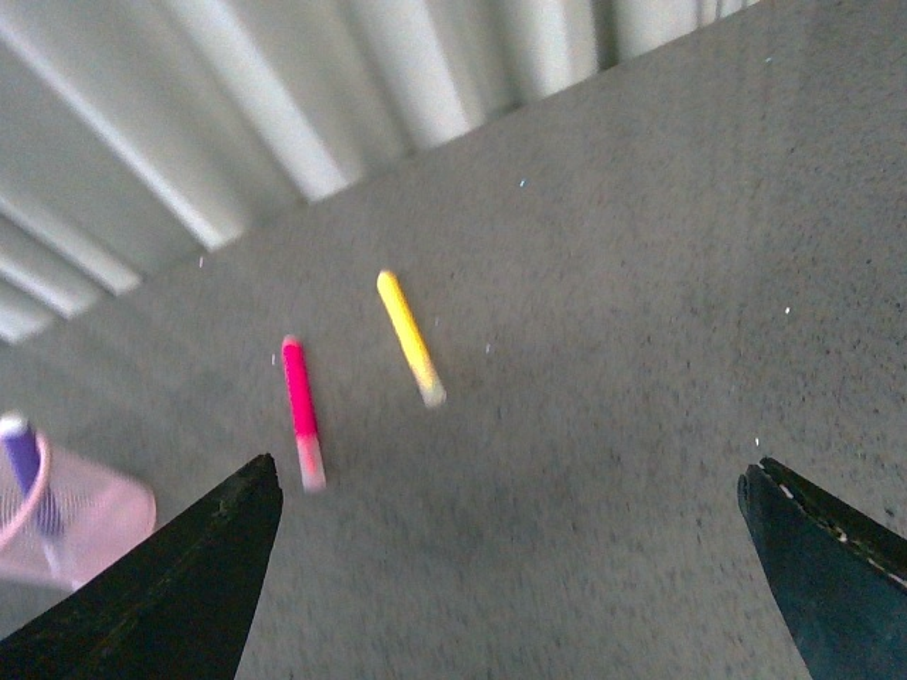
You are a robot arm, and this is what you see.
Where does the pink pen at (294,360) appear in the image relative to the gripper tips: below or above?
above
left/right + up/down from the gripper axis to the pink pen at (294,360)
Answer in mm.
137 left / 165 down
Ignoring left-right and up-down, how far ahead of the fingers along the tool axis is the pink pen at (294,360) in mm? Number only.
307
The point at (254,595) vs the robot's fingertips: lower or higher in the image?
lower
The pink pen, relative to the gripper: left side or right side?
left
